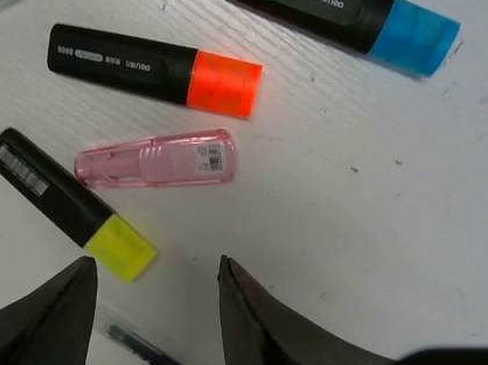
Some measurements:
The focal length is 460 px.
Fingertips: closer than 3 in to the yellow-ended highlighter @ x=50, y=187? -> no
